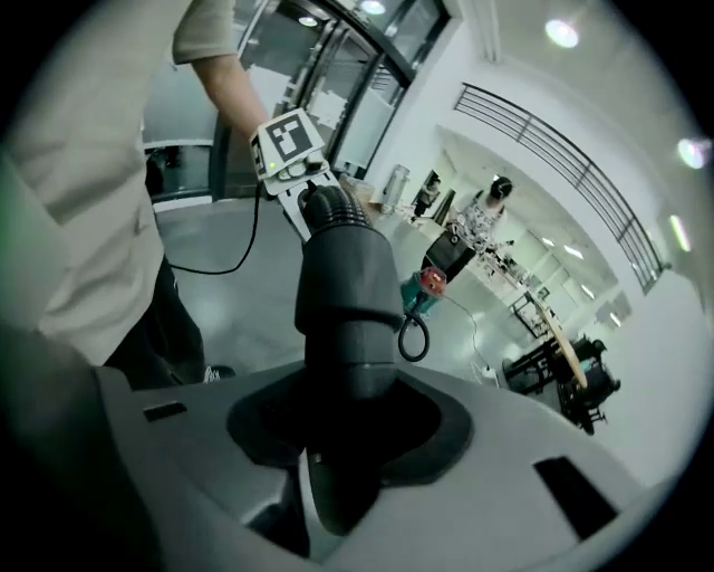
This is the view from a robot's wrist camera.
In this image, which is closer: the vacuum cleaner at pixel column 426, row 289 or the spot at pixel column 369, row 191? vacuum cleaner at pixel column 426, row 289
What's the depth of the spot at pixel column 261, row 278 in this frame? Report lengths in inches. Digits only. 46.9
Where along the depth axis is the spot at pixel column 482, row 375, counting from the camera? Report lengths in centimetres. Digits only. 130.0
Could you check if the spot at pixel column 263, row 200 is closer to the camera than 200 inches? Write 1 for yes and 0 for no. 1
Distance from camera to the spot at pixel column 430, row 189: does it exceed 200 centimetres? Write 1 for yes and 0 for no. 1
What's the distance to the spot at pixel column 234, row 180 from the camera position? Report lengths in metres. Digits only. 1.624
